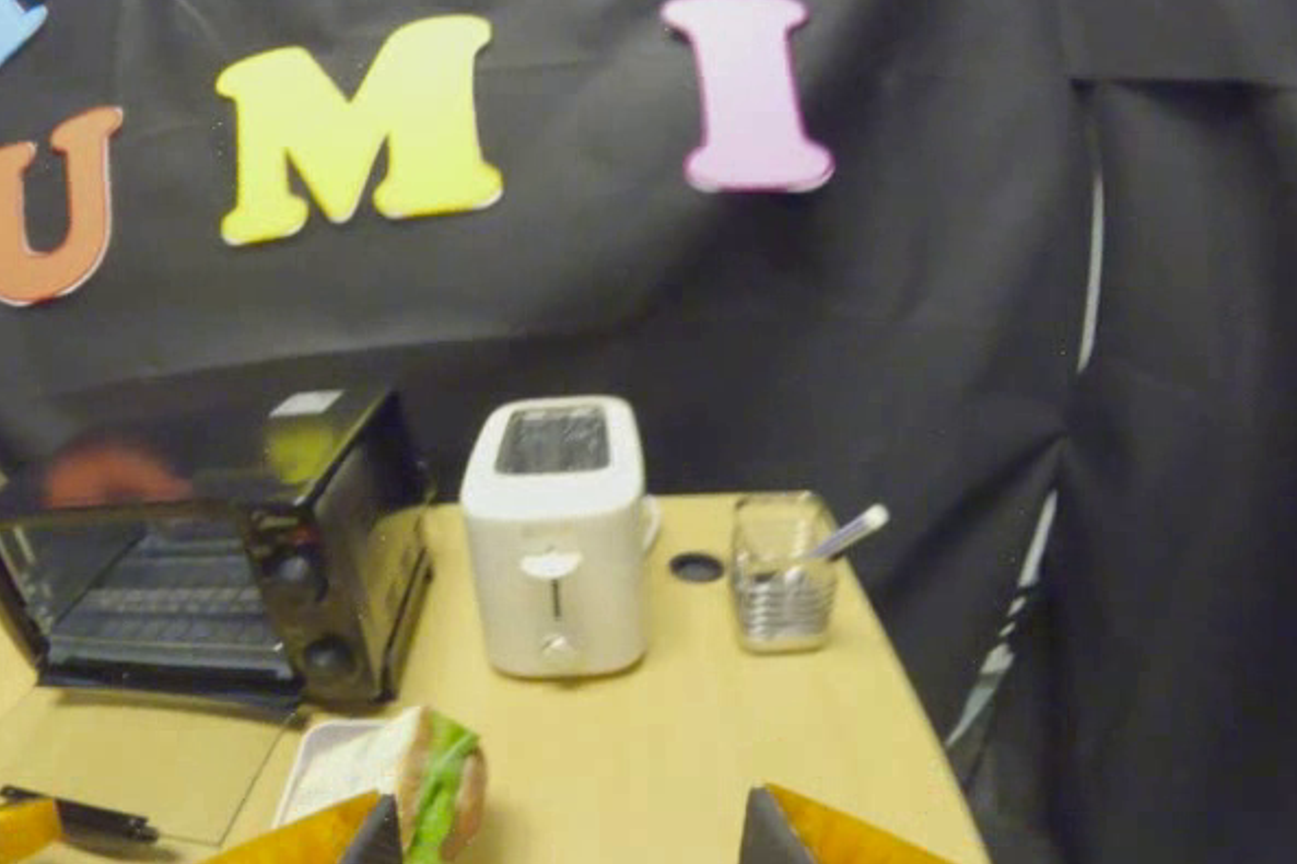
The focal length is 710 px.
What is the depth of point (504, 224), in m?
0.713
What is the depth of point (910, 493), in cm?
81.5
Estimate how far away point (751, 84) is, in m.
0.600
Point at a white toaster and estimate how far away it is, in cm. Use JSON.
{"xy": [556, 484], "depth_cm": 45.2}
